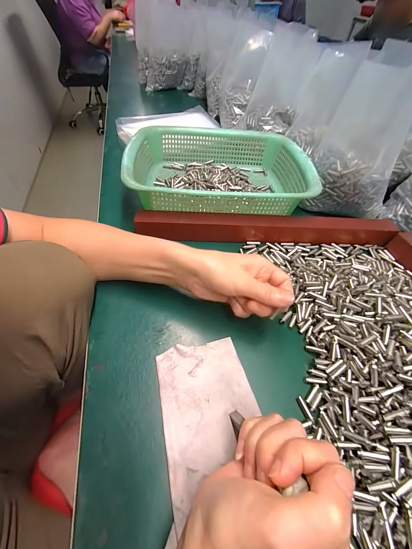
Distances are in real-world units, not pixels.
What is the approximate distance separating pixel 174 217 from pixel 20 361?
223mm

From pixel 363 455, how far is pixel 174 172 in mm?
452

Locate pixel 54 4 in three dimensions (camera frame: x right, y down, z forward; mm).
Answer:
(-961, -1715, 1240)

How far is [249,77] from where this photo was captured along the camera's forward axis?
0.510m

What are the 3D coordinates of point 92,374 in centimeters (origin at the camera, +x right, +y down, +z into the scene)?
(-11.1, 9.3, 24.5)

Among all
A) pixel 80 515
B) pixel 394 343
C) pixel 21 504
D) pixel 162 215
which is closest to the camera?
pixel 80 515

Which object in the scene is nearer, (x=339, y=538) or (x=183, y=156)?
(x=339, y=538)

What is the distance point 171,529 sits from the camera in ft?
0.640

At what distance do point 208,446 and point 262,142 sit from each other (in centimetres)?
47.7

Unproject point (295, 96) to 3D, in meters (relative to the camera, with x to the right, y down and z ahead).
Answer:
(0.180, -0.362, 0.420)

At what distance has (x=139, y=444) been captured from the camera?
219 mm

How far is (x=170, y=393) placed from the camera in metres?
0.238

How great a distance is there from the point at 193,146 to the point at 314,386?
0.437 meters

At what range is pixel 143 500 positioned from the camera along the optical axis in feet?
0.665

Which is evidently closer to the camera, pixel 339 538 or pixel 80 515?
pixel 339 538

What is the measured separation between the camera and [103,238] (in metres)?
0.262

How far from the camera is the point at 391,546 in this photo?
18.6 cm

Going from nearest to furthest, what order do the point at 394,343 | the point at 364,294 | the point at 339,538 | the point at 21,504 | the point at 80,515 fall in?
the point at 339,538 < the point at 80,515 < the point at 394,343 < the point at 364,294 < the point at 21,504

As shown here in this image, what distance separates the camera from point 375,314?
0.837 ft

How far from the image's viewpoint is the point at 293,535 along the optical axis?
0.401 ft

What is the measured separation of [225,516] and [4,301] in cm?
19.5

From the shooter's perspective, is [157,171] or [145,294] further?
[157,171]
